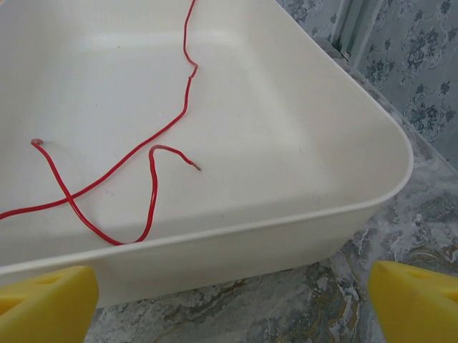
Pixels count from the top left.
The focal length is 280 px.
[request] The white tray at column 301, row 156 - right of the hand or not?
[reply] Yes
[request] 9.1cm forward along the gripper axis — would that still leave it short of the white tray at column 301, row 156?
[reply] Yes
